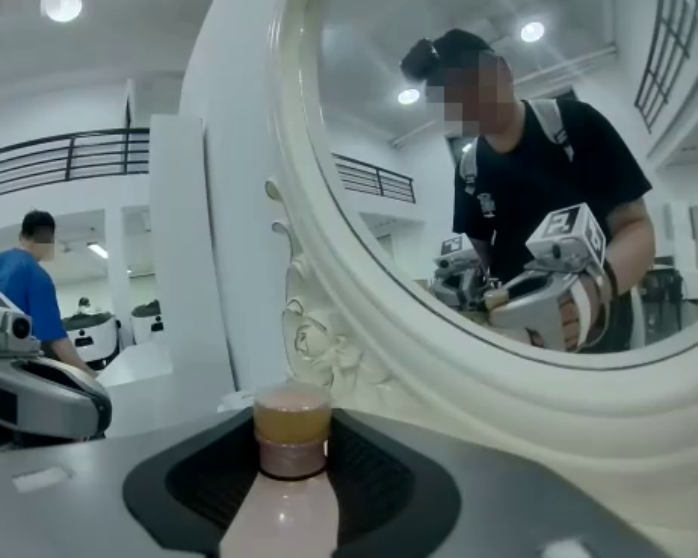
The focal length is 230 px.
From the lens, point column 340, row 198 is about 10.2 inches away.
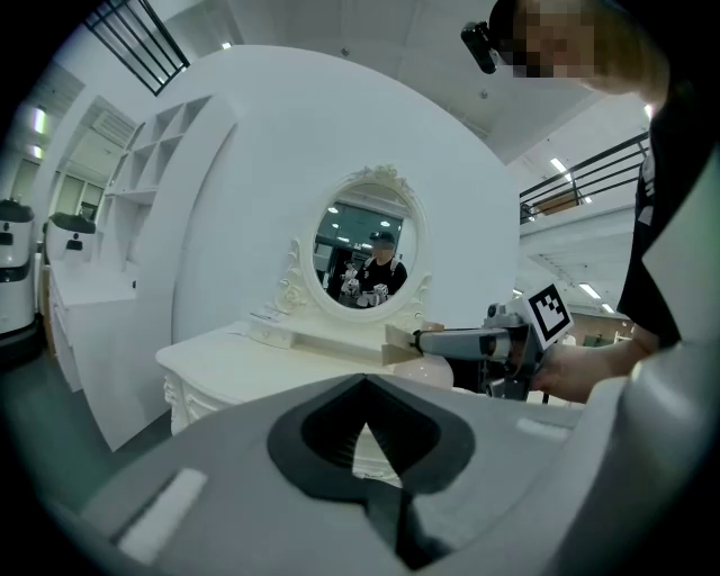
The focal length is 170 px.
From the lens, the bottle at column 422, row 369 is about 6.9 inches away.
